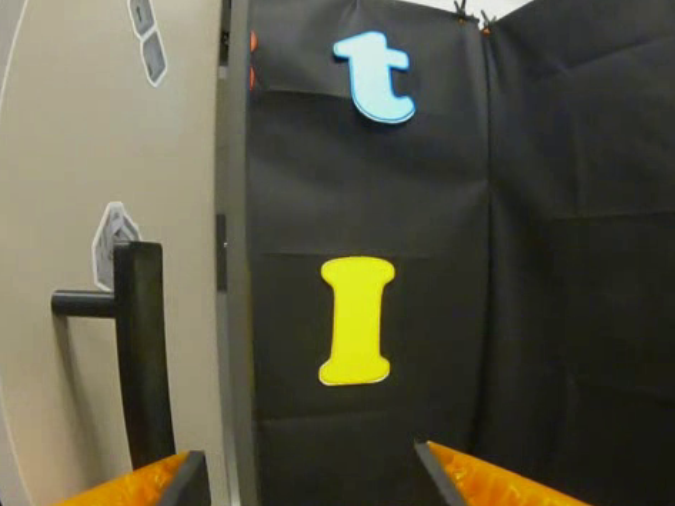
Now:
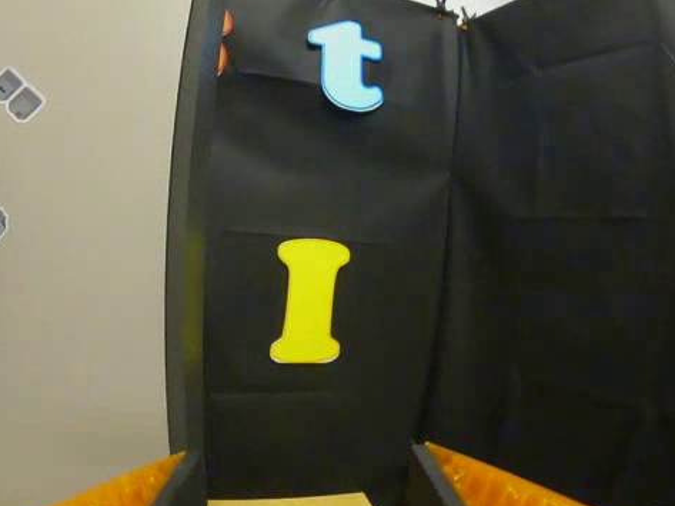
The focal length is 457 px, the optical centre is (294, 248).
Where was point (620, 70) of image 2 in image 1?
[648, 63]
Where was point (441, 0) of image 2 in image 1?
[460, 5]
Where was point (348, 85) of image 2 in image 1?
[379, 96]
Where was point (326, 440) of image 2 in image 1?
[380, 460]
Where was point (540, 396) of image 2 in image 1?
[597, 401]
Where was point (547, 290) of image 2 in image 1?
[597, 293]
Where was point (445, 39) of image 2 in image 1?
[469, 44]
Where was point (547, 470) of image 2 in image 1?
[607, 476]
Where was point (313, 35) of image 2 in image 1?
[338, 47]
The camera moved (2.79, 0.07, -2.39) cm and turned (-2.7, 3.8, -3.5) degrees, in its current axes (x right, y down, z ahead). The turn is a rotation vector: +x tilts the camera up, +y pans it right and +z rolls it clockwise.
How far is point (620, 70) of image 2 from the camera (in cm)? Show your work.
In image 1: (648, 63)
Lens distortion: too large to triangulate
Estimated depth ≈ 67.8 cm
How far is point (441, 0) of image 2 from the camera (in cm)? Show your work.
In image 1: (460, 5)
Lens distortion: too large to triangulate
Estimated depth ≈ 117.5 cm
